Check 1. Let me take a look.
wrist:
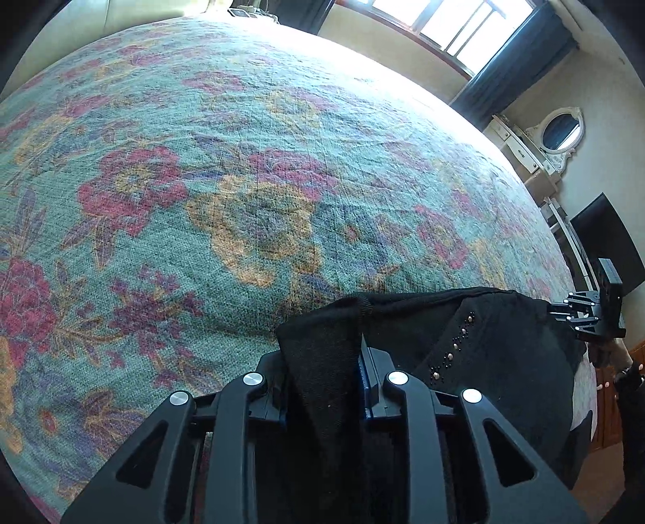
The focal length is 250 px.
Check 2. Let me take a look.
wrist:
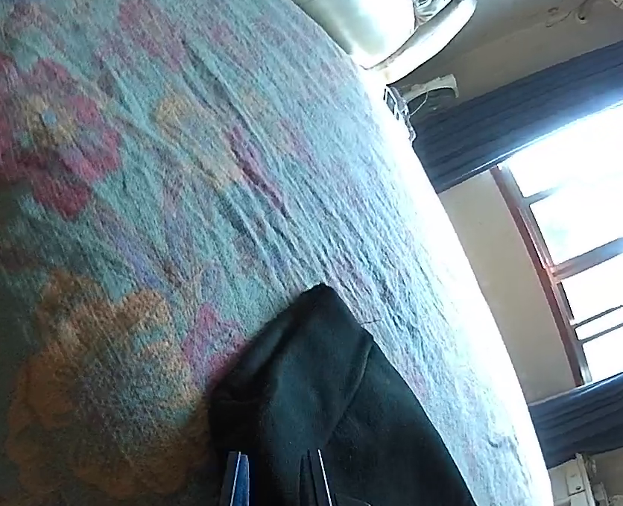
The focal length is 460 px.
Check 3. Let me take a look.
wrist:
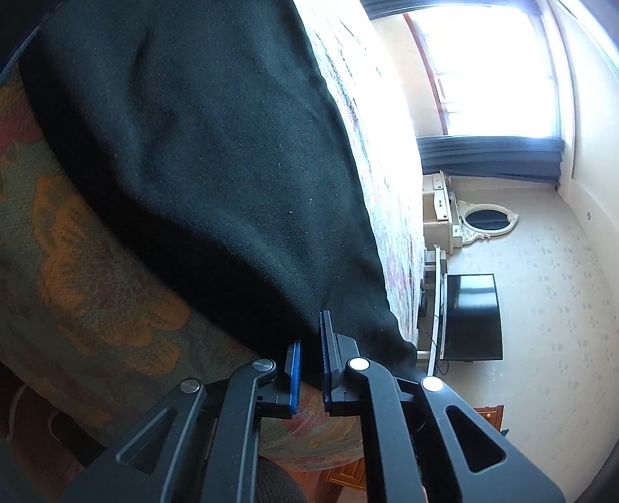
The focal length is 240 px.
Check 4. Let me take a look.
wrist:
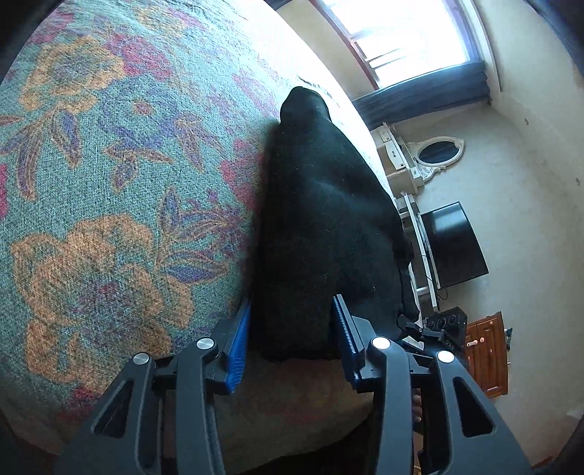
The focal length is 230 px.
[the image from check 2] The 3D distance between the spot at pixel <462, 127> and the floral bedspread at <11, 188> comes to 3.19 m.
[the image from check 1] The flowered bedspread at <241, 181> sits 0.14 m from the camera.
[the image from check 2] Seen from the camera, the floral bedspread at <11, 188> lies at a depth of 0.12 m.
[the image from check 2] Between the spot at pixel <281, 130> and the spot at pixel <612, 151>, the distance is 3.47 m.
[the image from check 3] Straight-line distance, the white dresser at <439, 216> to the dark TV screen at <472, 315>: 1.14 m.
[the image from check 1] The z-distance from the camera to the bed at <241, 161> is 0.15 m.
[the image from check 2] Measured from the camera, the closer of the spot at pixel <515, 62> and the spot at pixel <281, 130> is the spot at pixel <281, 130>.
